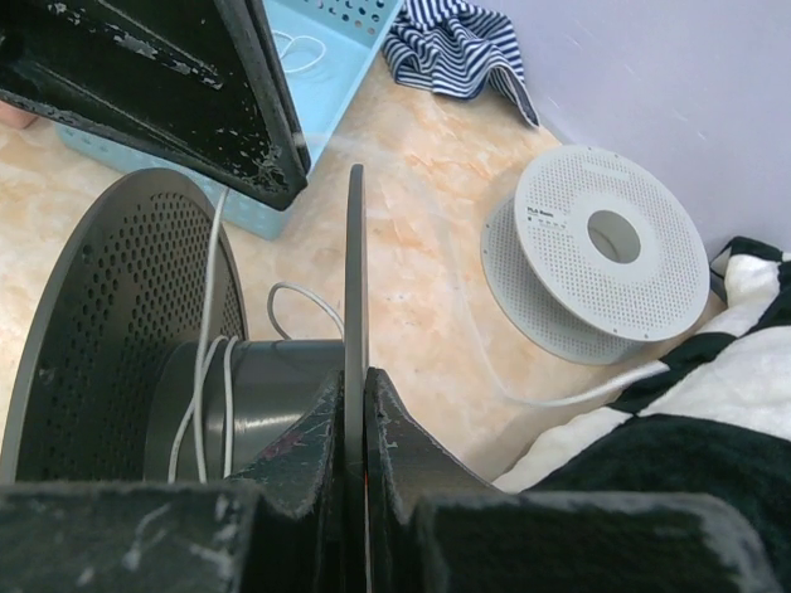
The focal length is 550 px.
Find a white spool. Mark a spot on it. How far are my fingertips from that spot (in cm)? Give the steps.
Where the fingertips would meet: pixel (361, 381), depth: about 14.9 cm
White spool: pixel (596, 267), depth: about 45.9 cm
Ahead = object depth - fingertip depth = 45.9 - 14.9 = 31.0 cm
Right of the fingertips: about 19.0 cm
Down from the fingertips: about -5.3 cm
Distance = sqrt(ahead^2 + right^2 + down^2) = sqrt(31.0^2 + 19.0^2 + (-5.3)^2) = 36.7 cm
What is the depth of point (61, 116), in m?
0.124
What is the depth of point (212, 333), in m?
0.206
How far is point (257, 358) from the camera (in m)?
0.183
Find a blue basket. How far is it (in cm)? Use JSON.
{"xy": [347, 24], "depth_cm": 56.5}
